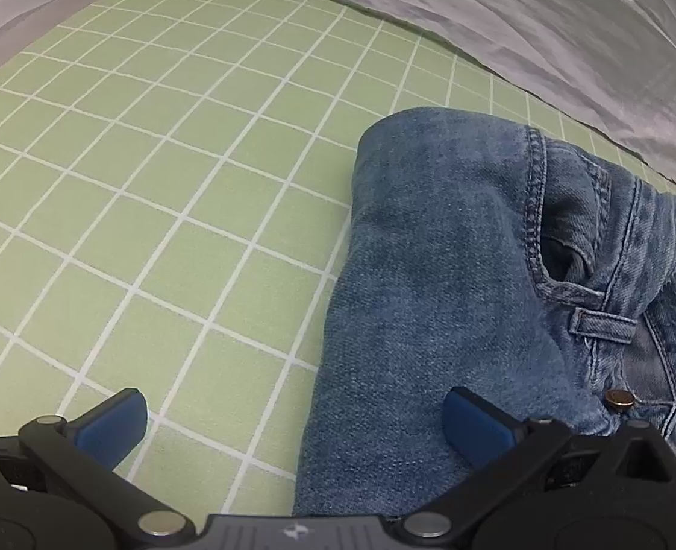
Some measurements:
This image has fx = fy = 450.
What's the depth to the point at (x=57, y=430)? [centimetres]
8.2
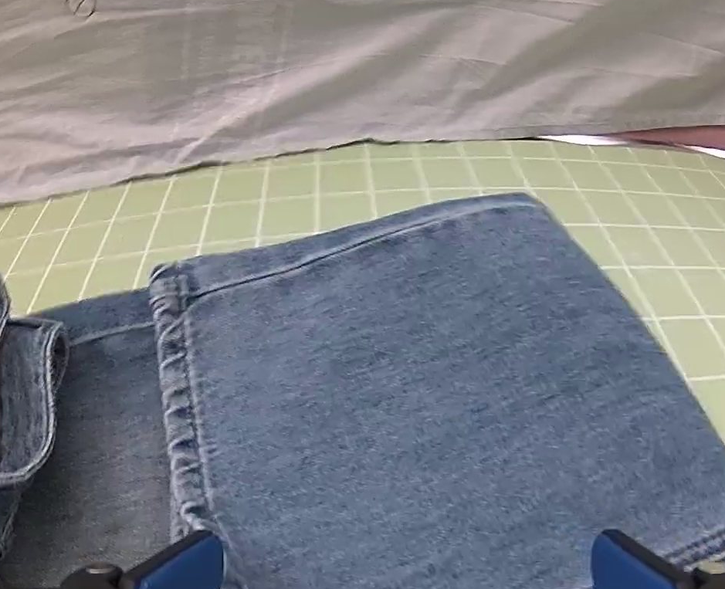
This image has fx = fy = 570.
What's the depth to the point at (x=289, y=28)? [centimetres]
42.4
